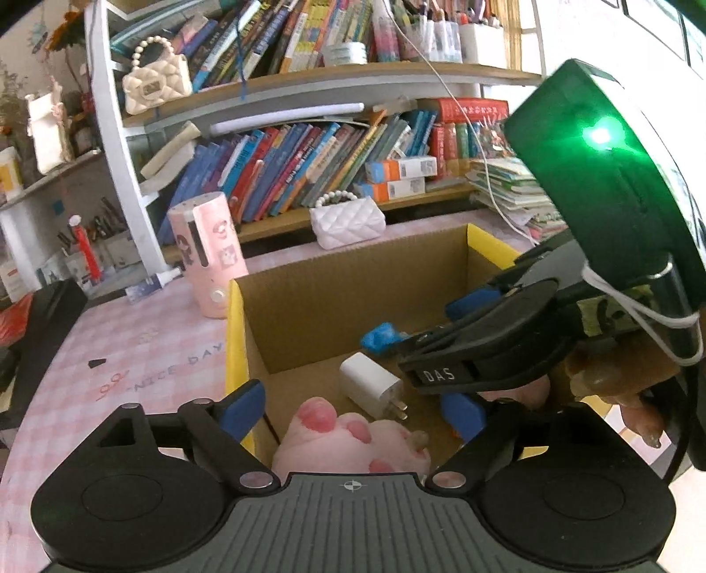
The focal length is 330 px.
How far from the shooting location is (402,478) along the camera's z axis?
61mm

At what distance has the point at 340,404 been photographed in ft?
0.98

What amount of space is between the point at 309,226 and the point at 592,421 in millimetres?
620

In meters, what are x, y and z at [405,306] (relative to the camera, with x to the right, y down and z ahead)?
(0.053, 0.002, 0.344)

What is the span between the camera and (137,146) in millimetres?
517

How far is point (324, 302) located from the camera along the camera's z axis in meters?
0.31

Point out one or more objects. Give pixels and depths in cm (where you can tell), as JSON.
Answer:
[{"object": "white charger plug", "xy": [370, 388], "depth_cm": 26.1}, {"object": "bookshelf", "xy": [308, 176], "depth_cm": 65.9}, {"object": "white quilted purse", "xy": [346, 221], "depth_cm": 57.3}, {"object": "pink paw-shaped plush", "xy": [353, 441]}, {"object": "cream purse", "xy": [156, 84], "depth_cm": 40.1}]

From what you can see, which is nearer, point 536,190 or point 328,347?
point 328,347

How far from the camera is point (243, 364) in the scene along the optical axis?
0.21 meters

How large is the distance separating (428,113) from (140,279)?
2.527ft

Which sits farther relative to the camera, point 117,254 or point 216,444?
point 117,254

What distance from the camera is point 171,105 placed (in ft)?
1.44

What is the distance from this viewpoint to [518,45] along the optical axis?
1.811 ft

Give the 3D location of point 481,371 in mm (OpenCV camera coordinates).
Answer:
(46, 25, 112)

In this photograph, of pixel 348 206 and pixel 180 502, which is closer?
pixel 180 502

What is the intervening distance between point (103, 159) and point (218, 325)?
690 mm

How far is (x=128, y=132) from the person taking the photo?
17.69 inches

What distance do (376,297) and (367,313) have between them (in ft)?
0.06
